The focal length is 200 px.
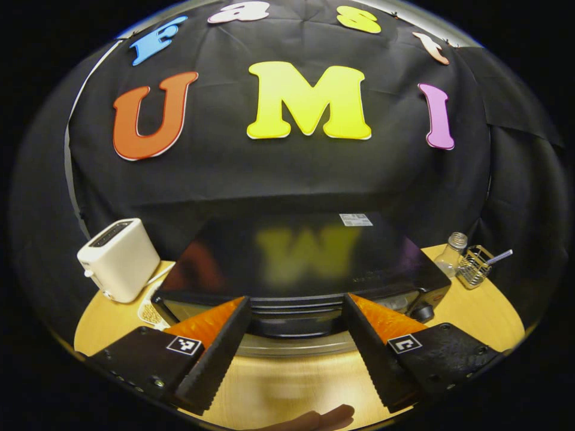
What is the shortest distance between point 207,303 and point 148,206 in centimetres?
45.7

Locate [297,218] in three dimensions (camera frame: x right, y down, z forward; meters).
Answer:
(0.016, 0.006, 0.288)

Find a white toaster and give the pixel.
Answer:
(119,259)

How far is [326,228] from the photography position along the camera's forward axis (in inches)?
9.94

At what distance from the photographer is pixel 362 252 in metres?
0.197

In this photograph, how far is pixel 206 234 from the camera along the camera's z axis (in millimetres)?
249

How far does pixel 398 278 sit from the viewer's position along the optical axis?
15.1 centimetres

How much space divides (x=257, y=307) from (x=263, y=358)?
0.185 meters

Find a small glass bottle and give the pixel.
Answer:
(451, 251)

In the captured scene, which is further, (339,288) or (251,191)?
(251,191)

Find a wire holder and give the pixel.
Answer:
[474, 266]

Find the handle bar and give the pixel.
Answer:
(300, 346)

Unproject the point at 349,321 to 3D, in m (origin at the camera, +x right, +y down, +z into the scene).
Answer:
(0.044, 0.088, 0.114)

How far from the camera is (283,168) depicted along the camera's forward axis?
444 millimetres

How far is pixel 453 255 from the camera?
227mm

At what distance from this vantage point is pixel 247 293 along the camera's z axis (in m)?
0.148

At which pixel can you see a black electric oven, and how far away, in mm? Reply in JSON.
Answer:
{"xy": [300, 257], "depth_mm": 195}

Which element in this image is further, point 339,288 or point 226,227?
point 226,227

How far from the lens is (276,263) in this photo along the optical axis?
187 millimetres

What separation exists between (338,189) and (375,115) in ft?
0.872

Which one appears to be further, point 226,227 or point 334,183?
point 334,183

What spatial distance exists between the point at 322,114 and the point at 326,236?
0.364 meters

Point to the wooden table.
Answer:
(288, 389)
